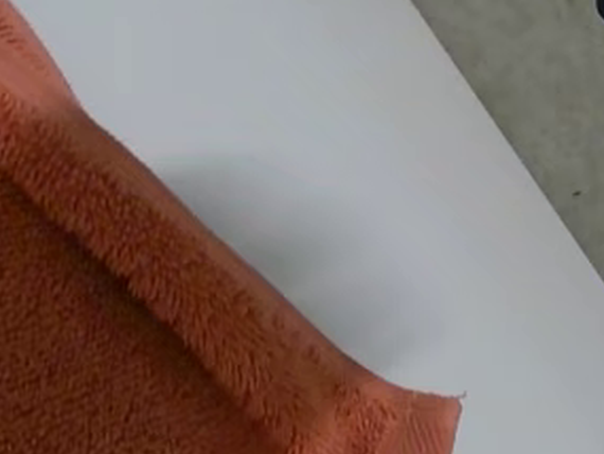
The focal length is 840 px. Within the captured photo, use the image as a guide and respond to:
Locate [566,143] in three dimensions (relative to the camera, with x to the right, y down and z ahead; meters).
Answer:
(0.176, -0.056, 0.543)

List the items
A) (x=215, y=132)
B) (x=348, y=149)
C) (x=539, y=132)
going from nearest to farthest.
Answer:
(x=215, y=132) → (x=348, y=149) → (x=539, y=132)

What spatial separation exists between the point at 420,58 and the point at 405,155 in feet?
0.44

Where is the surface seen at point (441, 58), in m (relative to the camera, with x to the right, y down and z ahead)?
(0.093, -0.111, 0.550)

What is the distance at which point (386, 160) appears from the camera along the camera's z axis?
1.256ft

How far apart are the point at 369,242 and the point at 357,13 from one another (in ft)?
0.64

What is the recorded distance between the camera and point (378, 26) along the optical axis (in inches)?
19.05

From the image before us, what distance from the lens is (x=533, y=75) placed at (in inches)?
21.48

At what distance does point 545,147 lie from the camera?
550 mm

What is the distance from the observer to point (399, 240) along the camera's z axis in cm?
34.5

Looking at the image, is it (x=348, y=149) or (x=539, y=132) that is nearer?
(x=348, y=149)

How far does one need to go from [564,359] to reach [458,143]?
0.14 metres

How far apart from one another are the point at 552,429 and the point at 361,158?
144 millimetres

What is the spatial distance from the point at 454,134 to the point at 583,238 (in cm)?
13.6

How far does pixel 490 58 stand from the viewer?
558mm

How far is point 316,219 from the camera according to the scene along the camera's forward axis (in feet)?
1.00

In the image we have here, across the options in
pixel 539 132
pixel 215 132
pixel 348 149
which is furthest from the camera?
pixel 539 132

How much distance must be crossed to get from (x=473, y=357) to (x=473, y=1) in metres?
0.30

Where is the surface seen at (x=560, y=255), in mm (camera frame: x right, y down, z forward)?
(160, 18, 506)

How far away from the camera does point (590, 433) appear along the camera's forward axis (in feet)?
1.25

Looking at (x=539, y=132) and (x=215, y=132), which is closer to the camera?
(x=215, y=132)

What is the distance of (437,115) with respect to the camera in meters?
0.47

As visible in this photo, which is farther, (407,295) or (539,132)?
(539,132)
